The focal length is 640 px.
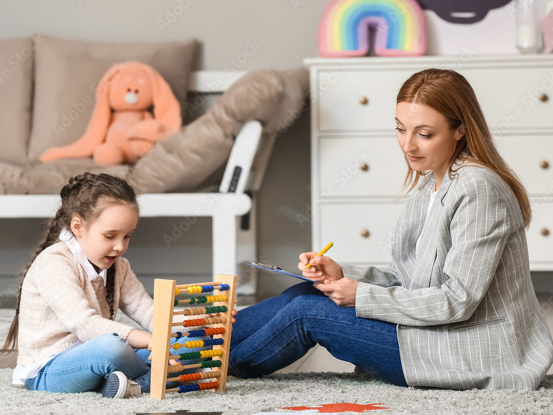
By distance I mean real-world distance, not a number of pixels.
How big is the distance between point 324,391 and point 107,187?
0.51 meters

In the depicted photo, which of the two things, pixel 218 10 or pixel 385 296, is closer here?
pixel 385 296

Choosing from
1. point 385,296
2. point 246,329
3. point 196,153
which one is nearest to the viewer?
point 385,296

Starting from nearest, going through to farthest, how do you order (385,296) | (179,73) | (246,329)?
1. (385,296)
2. (246,329)
3. (179,73)

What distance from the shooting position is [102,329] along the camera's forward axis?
1.02 m

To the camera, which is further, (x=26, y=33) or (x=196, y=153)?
(x=26, y=33)

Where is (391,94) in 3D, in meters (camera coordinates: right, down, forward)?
(0.39, -0.39, 2.20)

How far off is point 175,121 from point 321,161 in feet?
1.86

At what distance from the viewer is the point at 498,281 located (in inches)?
40.5

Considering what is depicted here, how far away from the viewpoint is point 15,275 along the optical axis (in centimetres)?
246

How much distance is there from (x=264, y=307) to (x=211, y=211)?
87 cm

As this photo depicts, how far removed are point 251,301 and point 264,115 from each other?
0.64 metres

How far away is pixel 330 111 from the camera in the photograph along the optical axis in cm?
221

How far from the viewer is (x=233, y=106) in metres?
2.02

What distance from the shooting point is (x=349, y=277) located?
47.9 inches

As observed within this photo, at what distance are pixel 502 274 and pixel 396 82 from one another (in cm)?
128

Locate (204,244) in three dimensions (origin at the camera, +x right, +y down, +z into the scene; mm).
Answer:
(-294, 152, 2607)

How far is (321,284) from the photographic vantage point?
1.08 metres

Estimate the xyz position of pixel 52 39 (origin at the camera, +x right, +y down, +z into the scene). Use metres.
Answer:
(-0.89, -0.67, 2.52)

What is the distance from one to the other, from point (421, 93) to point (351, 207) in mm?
1158

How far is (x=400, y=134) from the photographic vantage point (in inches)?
42.9

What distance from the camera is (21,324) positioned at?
3.59 ft
